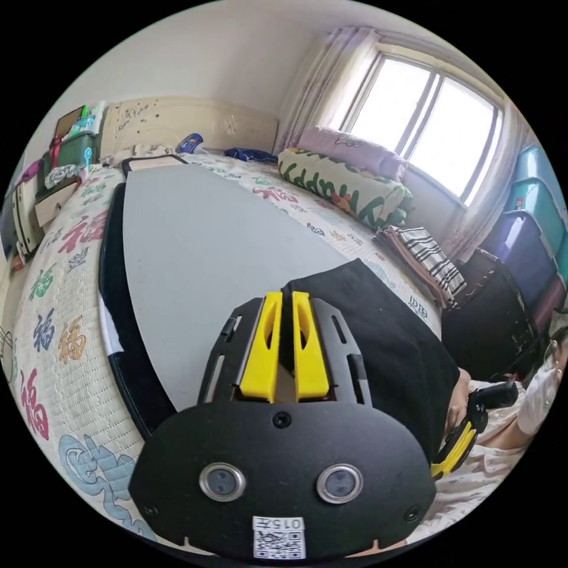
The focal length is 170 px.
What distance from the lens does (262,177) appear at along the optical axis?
168.8 centimetres

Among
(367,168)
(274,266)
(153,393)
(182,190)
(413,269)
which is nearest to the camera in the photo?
(153,393)

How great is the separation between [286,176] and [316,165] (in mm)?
483

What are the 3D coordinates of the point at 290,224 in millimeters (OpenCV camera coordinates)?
(18, -364, 879)

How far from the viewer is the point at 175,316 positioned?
347 mm

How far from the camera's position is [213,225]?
0.652 meters

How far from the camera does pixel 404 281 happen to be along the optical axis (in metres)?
1.009

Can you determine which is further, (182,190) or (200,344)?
(182,190)

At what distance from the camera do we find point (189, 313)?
0.366 meters

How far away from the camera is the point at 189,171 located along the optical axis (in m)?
1.196

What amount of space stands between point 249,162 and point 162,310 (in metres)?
3.008

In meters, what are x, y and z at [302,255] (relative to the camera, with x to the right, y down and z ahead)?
(0.063, -0.146, 0.693)

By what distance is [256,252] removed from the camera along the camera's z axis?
607 millimetres

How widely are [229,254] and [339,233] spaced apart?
33.75 inches

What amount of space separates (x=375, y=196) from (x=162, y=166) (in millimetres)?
2341

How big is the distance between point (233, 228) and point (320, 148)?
213.3 cm

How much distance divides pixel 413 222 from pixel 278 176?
215.6 cm

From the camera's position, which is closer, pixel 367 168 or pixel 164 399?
pixel 164 399

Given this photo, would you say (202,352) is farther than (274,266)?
No

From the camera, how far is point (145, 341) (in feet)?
0.920

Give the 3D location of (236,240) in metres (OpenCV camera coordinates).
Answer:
(-0.202, -0.196, 0.622)

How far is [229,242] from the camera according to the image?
1.969 ft

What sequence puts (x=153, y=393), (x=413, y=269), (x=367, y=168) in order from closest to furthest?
(x=153, y=393)
(x=413, y=269)
(x=367, y=168)
